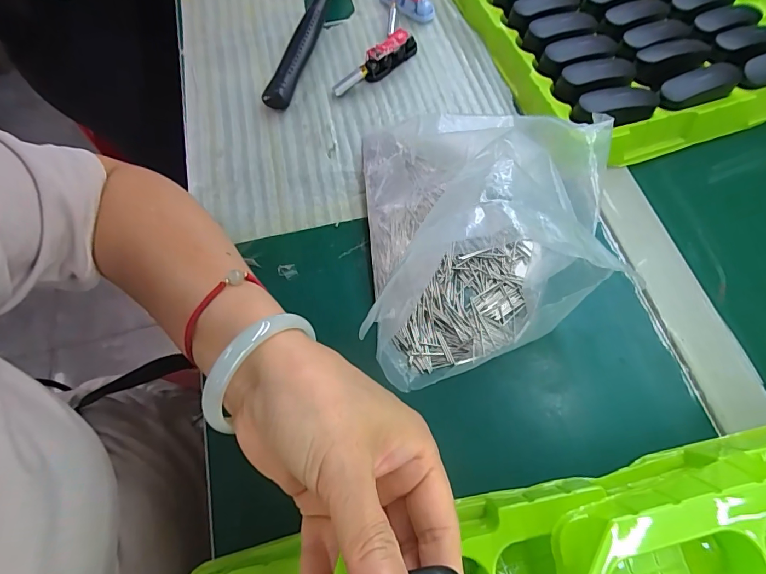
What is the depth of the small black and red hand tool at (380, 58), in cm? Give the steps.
Opposite edges: (333, 95), (413, 36)
True span across the view ≈ 8.7 cm
Span in pixels = √((413 − 333)² + (95 − 36)²) = 99 px
Focal length ≈ 430 px
Distance = focal length × true span ÷ span in pixels = 430 × 8.7 ÷ 99 = 37.8 cm
